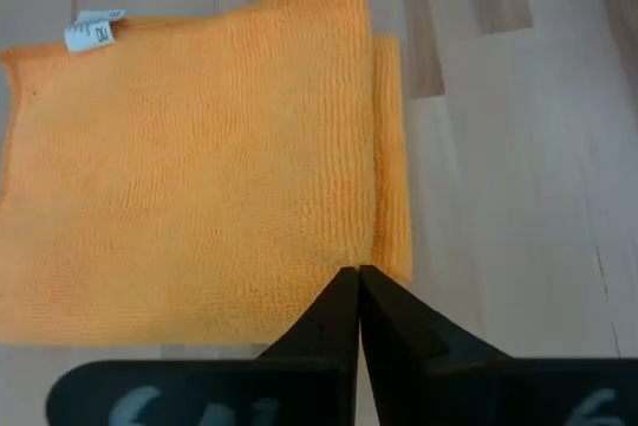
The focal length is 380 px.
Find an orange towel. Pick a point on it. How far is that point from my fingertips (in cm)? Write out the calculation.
Where the fingertips would meet: at (355, 284), depth ≈ 11.0 cm
Orange towel: at (204, 172), depth ≈ 15.4 cm
Ahead = object depth − fingertip depth = 15.4 − 11.0 = 4.4 cm
Right of the fingertips ≈ -5.7 cm
Down from the fingertips ≈ -3.7 cm
Total distance = √(ahead² + right² + down²) = √(4.4² + (-5.7)² + (-3.7)²) = 8.1 cm
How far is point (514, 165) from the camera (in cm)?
16.3
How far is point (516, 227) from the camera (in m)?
0.16
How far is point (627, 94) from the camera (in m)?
0.16
